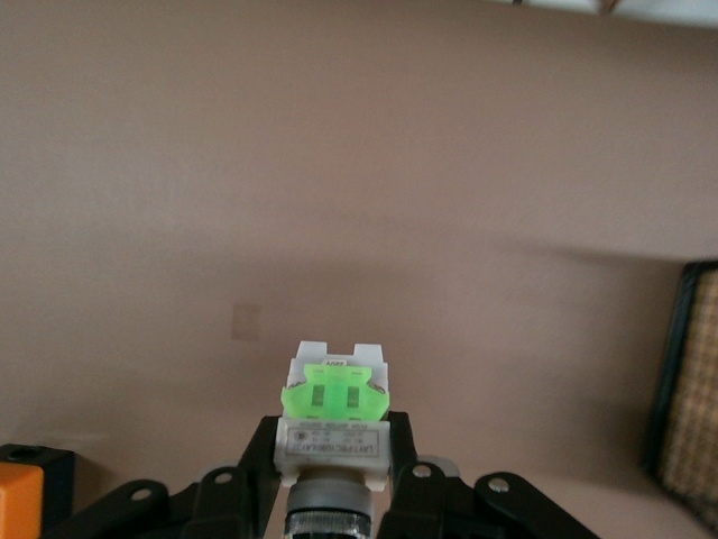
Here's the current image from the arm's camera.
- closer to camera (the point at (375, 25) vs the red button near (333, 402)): the red button near (333, 402)
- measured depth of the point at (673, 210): 0.31 metres
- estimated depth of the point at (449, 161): 0.33 metres
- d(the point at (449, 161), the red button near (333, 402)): 0.23 metres
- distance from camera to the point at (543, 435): 0.32 metres
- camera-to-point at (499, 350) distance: 0.32 metres
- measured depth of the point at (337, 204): 0.34 metres
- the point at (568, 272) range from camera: 0.32 metres
